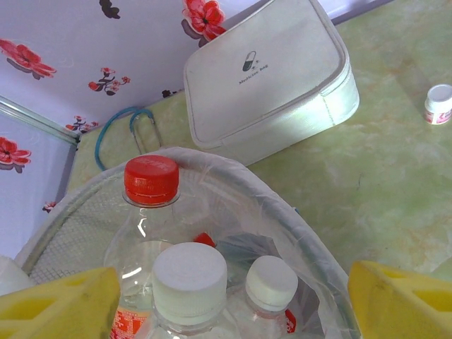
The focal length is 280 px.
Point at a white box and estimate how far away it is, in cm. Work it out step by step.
Pixel: (268, 78)
Opposite edges: (187, 115), (344, 44)
Size in the image = sqrt((344 - 187)**2 + (115 - 44)**2) = 172 px
Physical size ~ 26.0 cm
Depth = focal length * physical size / size in the image = 280 * 26.0 / 172 = 42.3 cm
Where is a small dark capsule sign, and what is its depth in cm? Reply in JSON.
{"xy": [247, 65], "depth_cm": 44.4}
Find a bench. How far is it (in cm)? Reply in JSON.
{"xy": [353, 176], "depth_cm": 38.2}
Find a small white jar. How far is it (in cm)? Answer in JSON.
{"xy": [438, 104], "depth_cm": 31.7}
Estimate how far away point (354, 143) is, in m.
0.399
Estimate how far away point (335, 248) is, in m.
0.361
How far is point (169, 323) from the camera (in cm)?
11.5
